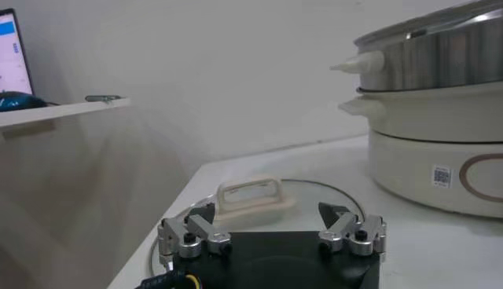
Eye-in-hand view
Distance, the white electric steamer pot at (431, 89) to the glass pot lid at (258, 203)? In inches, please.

About 9.3 in, straight-line.

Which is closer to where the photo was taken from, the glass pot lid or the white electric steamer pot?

the white electric steamer pot

